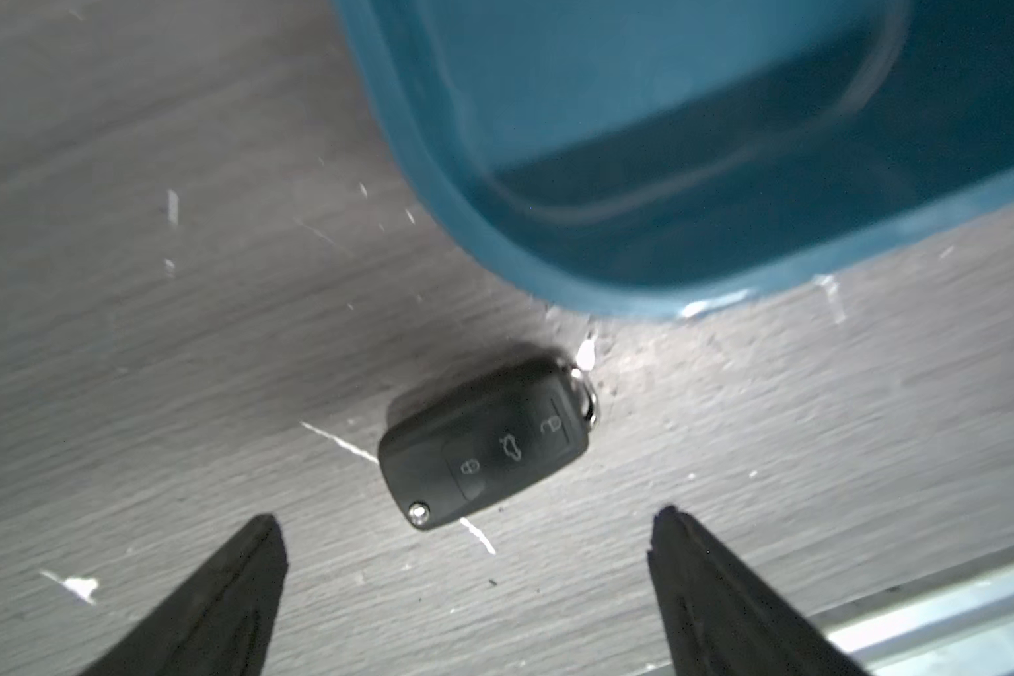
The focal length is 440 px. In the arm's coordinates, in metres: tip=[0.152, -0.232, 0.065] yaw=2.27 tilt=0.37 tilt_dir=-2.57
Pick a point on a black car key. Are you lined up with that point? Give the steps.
Black car key: pixel (510, 427)
Where the gripper would land: (455, 460)
Error right in the image ~ 0.016 m
Error up in the image ~ 0.010 m
Image right, in the arm's axes = (cos(yaw), sin(yaw)) = (cos(2.27), sin(2.27)) = (-0.644, 0.765)
Image up, in the arm's axes = (-sin(yaw), cos(yaw)) = (-0.765, -0.644)
Move = error right * image right + error up * image up = 0.016 * (-0.644, 0.765) + 0.010 * (-0.765, -0.644) = (-0.018, 0.006) m
New position = tip + move = (0.152, -0.232) + (-0.018, 0.006) = (0.134, -0.226) m
Length of the move = sqrt((-0.018)**2 + 0.006**2) = 0.019 m
Lined up (within 0.02 m)? 0.019 < 0.02, so yes
